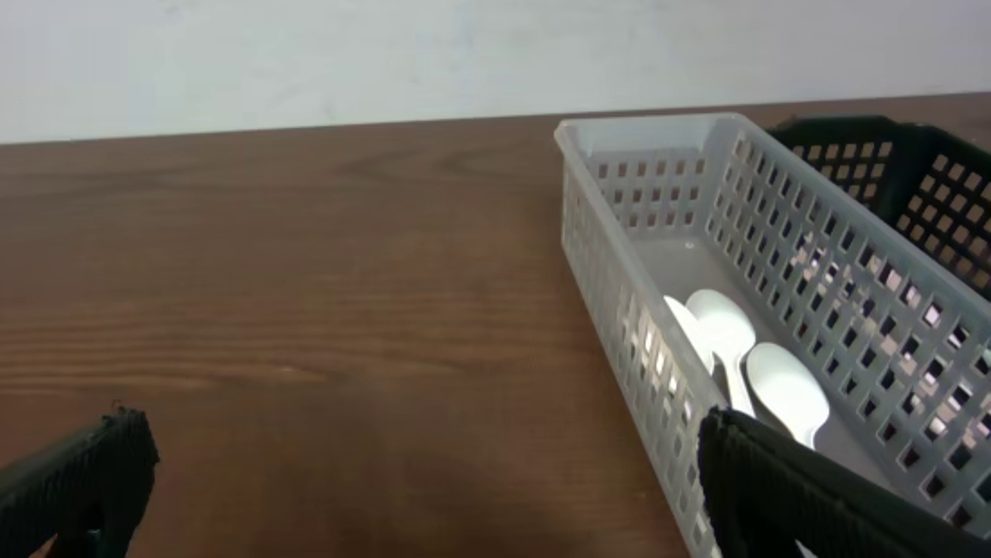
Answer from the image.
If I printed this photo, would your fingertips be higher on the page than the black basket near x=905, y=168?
no
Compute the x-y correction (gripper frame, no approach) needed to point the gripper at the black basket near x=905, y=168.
right by 31.7 cm, down by 5.5 cm
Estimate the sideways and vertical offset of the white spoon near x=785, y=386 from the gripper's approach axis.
right by 18.6 cm, down by 12.5 cm
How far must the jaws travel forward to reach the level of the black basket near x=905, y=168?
28.8 cm
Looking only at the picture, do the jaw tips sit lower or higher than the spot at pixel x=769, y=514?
higher
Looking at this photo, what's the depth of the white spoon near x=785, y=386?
29.3 cm
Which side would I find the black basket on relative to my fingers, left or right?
right
